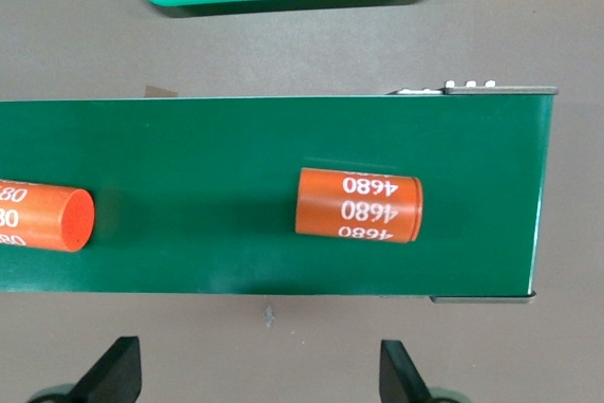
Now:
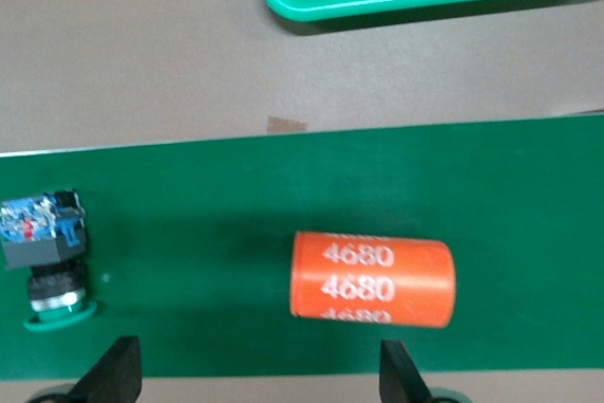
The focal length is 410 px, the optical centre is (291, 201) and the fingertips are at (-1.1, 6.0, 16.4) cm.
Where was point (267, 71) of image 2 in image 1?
[144, 46]
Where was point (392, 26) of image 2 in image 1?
[247, 14]
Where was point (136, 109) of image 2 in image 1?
[33, 71]
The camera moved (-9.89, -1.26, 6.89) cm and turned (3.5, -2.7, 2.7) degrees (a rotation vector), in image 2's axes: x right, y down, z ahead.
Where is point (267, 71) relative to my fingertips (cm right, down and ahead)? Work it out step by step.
Match in image 1: (144, 46)
Lens distortion: small
With the camera's turn undone = (144, 46) rotated by (-3.5, 2.7, -2.7) degrees = (162, 83)
Shift in x = 162 - 267 = -105 px
Pixels from centre = 162 - 291 = -129 px
Depth = (focal length * move right - pixels from centre * move ahead) / shift = (410 * (-9.89) - (-129) * 6.89) / (-105) = (-4054.9 - (-888.81)) / (-105) = -3166.09 / (-105) = 30.2 cm
Right of the camera = (x - centre x) * depth / focal length = (267 - 291) * 30.2 / 410 = -1.8 cm
Down from the camera = (y - centre y) * depth / focal length = (71 - 201) * 30.2 / 410 = -9.6 cm
From the fingertips = (right, down, depth) - fingertips = (-1.8, -9.6, 30.2) - (-1.1, 6.0, 16.4) = (-0.7, -15.6, 13.8) cm
Would the fingertips close on that exact spot? no
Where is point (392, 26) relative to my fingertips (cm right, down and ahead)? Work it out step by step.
Match in image 1: (247, 14)
Lens distortion: small
With the camera's turn undone = (247, 14) rotated by (-3.5, 2.7, -2.7) degrees = (259, 46)
Shift in x = 259 - 392 = -133 px
Pixels from centre = 259 - 291 = -32 px
Depth = (focal length * move right - pixels from centre * move ahead) / shift = (410 * (-9.89) - (-32) * 6.89) / (-133) = (-4054.9 - (-220.48)) / (-133) = -3834.42 / (-133) = 28.8 cm
Right of the camera: about 7.2 cm
Down from the camera: about -12.4 cm
From the fingertips = (right, down, depth) - fingertips = (7.2, -12.4, 28.8) - (-1.1, 6.0, 16.4) = (8.3, -18.4, 12.4) cm
Would the fingertips close on that exact spot? no
